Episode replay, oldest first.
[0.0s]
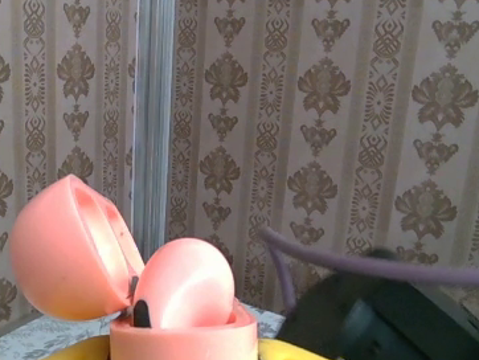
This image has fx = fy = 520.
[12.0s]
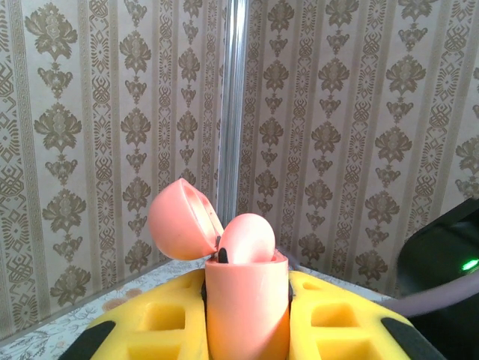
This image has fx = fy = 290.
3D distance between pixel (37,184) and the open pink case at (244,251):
48 cm
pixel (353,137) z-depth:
63 cm
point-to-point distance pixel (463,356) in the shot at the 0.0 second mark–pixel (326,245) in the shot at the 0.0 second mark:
51 cm
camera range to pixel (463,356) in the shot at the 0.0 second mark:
21 cm
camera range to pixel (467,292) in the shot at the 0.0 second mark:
64 cm
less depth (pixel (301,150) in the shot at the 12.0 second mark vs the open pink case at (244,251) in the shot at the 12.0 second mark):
the open pink case at (244,251) in the shot at the 12.0 second mark
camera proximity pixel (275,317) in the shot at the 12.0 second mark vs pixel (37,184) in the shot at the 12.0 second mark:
pixel (275,317) in the shot at the 12.0 second mark
